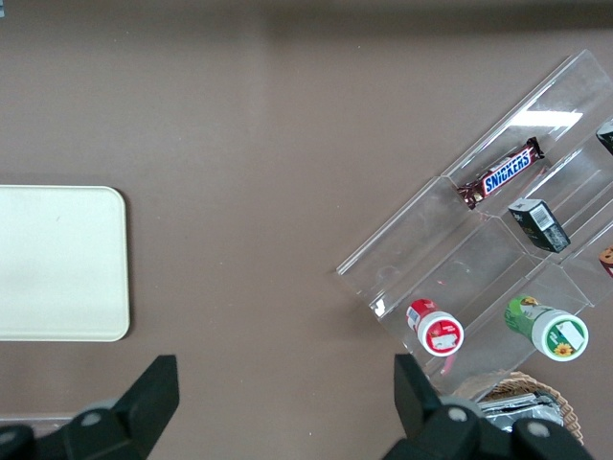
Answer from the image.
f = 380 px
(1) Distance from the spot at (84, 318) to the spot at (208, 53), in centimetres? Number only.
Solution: 47
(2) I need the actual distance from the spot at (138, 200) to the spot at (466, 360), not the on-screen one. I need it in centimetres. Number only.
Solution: 57
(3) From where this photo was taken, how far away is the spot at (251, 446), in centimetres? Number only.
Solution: 65
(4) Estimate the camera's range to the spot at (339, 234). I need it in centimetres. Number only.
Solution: 61
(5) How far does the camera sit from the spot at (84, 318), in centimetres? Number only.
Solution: 62
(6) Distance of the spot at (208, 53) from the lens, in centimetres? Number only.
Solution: 59
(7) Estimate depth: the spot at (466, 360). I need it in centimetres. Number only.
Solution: 59
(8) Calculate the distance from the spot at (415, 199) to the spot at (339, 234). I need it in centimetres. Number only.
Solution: 13
